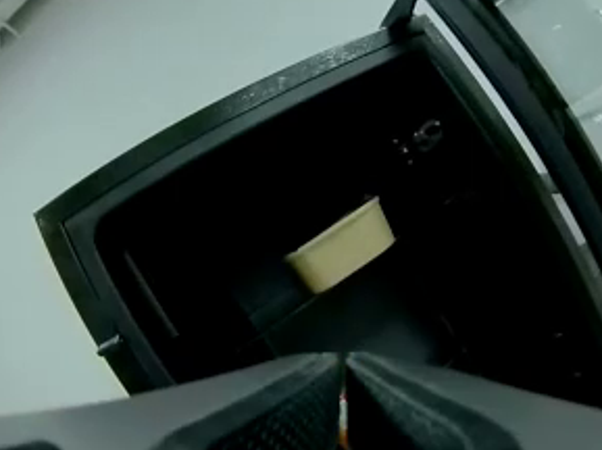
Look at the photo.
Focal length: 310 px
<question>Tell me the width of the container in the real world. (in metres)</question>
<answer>0.047 metres</answer>
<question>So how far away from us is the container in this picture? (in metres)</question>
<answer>0.285 metres</answer>
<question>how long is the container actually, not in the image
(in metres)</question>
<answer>0.098 metres</answer>
